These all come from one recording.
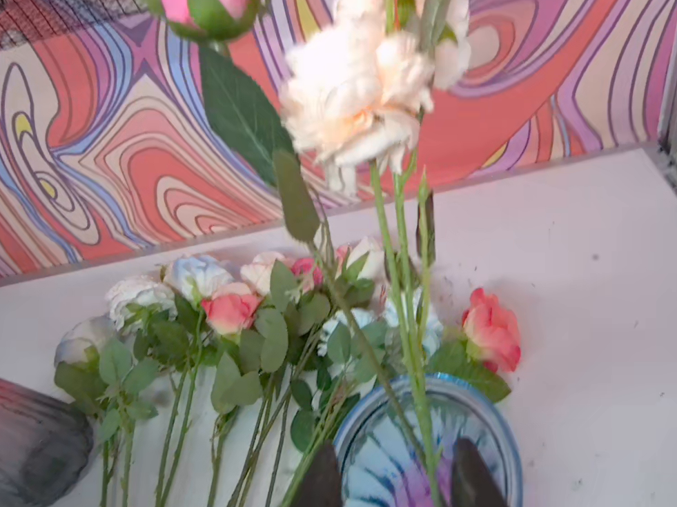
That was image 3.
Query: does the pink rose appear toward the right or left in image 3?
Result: right
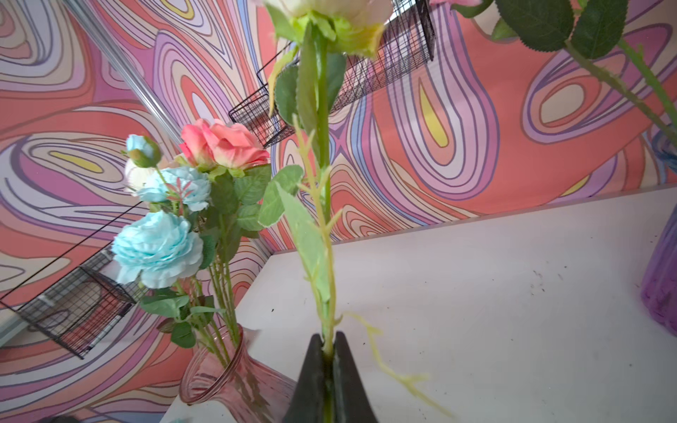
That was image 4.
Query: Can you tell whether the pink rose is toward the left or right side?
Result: left
